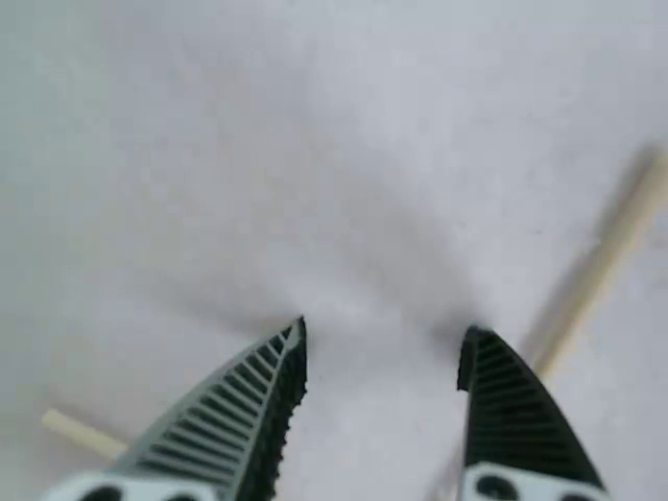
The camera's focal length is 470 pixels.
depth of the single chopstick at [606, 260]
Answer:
Approximately 12.8 centimetres.
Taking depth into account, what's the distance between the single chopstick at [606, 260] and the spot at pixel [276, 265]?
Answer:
Approximately 9.0 centimetres.
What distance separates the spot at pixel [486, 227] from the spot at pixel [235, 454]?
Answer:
Approximately 8.3 centimetres.
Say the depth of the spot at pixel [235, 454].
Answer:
Approximately 8.7 centimetres.
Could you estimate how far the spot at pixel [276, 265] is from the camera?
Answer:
Approximately 13.1 centimetres.
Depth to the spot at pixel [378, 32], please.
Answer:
Approximately 10.9 centimetres.
